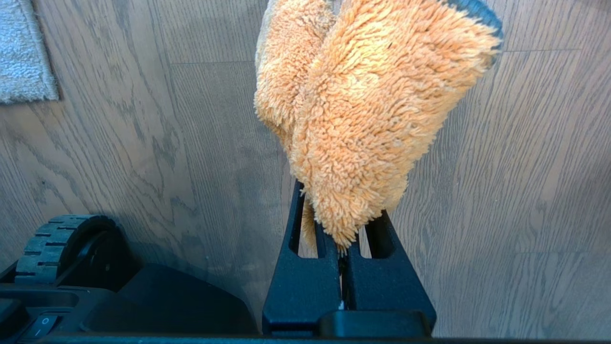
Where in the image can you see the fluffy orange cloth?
[367,109]

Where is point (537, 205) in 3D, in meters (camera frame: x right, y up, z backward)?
(0.363, -0.053, -0.466)

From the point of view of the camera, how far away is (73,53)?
382 mm

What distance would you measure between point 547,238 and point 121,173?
2.228 ft

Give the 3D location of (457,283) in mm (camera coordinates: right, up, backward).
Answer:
(271, -198, -534)

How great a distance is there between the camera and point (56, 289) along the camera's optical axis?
33.6 cm

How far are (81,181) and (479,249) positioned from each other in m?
0.639

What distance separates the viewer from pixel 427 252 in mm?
508

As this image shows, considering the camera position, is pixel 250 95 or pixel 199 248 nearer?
pixel 250 95

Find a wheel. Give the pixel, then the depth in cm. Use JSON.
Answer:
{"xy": [61, 244], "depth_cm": 38.2}

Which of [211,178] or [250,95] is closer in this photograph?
[250,95]

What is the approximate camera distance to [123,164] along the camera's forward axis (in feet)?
1.463

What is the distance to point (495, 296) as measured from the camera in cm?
54.5

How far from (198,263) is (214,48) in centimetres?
34.8

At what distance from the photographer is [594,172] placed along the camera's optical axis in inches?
17.43

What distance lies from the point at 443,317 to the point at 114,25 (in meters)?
0.701

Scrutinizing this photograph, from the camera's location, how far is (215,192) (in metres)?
0.464

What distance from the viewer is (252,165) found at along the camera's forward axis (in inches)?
17.48

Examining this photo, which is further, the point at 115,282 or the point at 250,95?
the point at 115,282
